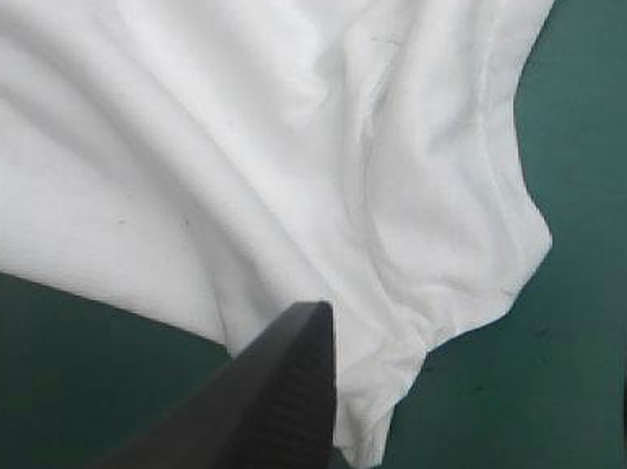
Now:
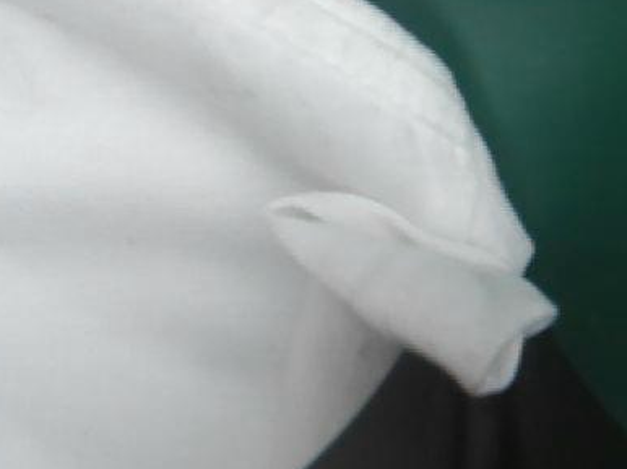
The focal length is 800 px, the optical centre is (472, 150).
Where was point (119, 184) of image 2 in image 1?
out of view
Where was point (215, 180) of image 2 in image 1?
out of view
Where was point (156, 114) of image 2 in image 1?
out of view
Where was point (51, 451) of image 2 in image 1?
out of view
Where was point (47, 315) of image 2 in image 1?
out of view
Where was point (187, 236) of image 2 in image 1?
out of view
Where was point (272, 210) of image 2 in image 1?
out of view
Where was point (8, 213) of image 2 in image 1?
out of view
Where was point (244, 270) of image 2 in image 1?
out of view
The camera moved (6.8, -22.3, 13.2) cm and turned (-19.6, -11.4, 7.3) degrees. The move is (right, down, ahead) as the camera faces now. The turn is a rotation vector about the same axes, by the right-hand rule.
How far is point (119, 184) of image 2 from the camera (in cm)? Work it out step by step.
Same point in image 1: out of view, so can't triangulate
Depth ≈ 13.0 cm
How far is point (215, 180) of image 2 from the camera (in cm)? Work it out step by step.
Same point in image 1: out of view, so can't triangulate
Depth ≈ 12.9 cm
